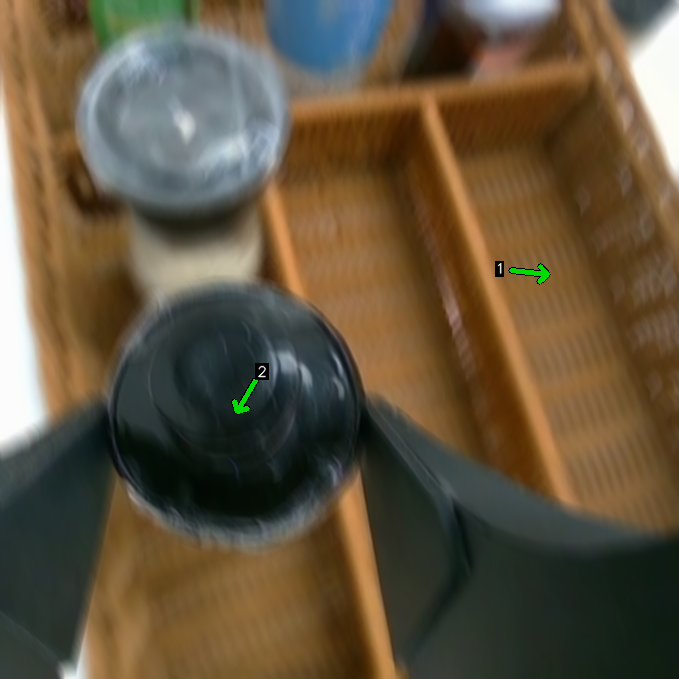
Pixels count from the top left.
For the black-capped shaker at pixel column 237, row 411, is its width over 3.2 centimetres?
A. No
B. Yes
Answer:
B. Yes
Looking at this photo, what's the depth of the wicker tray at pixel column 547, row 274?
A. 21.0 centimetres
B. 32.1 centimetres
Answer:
B. 32.1 centimetres
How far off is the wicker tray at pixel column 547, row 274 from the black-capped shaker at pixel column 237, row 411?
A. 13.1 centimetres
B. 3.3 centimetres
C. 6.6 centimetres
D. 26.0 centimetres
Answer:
D. 26.0 centimetres
